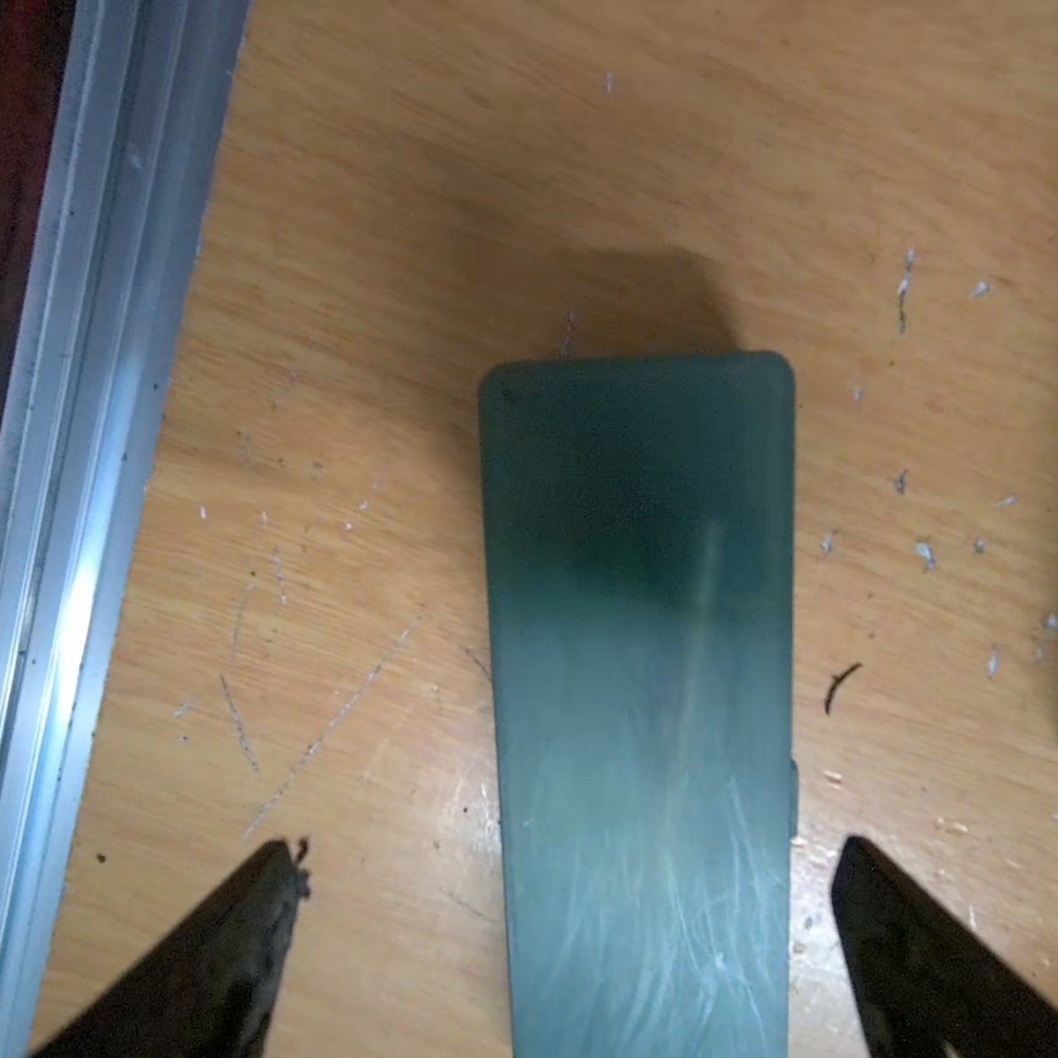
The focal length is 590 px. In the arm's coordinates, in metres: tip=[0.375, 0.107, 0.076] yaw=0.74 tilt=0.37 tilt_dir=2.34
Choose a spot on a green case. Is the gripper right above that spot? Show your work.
Green case: at (668, 784)
Going straight down, the gripper lands at: (552, 701)
Error right in the image ≈ 0.023 m
Error up in the image ≈ 0.000 m
Image right, in the arm's axes = (cos(yaw), sin(yaw)) = (cos(0.74), sin(0.74)) = (0.738, 0.674)
Image up, in the arm's axes = (-sin(yaw), cos(yaw)) = (-0.674, 0.738)
Move = error right × image right + error up × image up = 0.023 × (0.738, 0.674) + 0.000 × (-0.674, 0.738) = (0.017, 0.016) m
New position = tip + move = (0.375, 0.107) + (0.017, 0.016) = (0.392, 0.123) m
Distance to move = √(0.017² + 0.016²) = 0.023 m
Lined up (within 0.02 m)? 0.023 ≥ 0.02, so no
